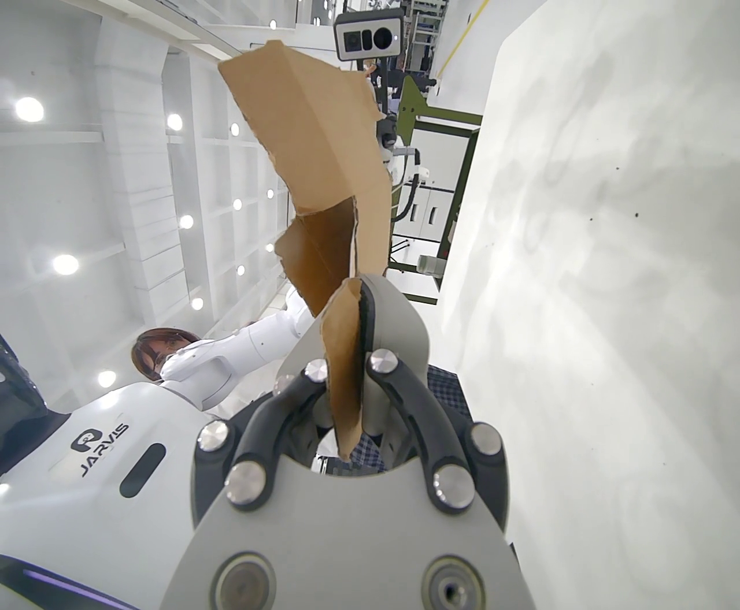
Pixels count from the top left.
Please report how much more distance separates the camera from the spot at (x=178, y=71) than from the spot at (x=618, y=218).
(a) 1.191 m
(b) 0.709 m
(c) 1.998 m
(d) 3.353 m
d
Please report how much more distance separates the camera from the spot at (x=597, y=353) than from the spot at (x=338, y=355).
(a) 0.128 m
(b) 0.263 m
a
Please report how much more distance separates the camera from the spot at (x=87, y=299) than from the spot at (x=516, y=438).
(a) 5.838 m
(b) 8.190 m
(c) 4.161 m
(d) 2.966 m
d
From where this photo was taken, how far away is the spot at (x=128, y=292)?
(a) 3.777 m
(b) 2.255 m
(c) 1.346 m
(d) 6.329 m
a
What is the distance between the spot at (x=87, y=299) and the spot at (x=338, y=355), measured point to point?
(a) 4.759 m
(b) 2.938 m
a
